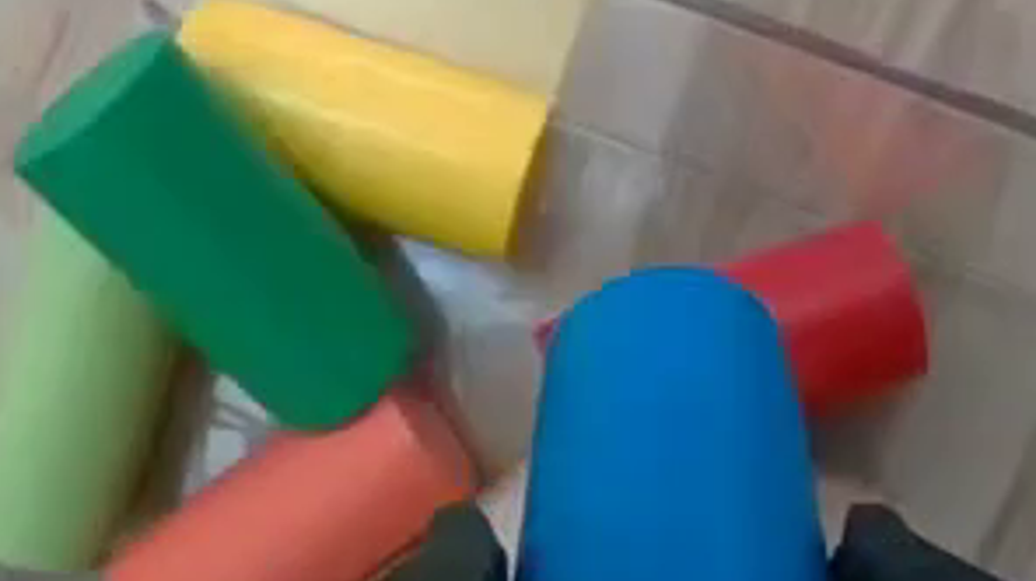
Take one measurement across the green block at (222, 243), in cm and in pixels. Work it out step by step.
Real span ~ 2.8 cm
Edge pixels: (159, 308), (290, 176)
Span in pixels = sqrt((290 - 159)**2 + (308 - 176)**2) = 186 px
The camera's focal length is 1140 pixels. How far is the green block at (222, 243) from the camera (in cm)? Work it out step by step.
Depth = focal length * real span / span in pixels = 1140 * 2.8 / 186 = 17.2 cm
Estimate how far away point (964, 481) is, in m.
0.216
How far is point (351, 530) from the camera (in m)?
0.189
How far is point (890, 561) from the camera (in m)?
0.092
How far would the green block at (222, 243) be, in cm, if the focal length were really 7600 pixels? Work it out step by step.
Depth = focal length * real span / span in pixels = 7600 * 2.8 / 186 = 114.4 cm
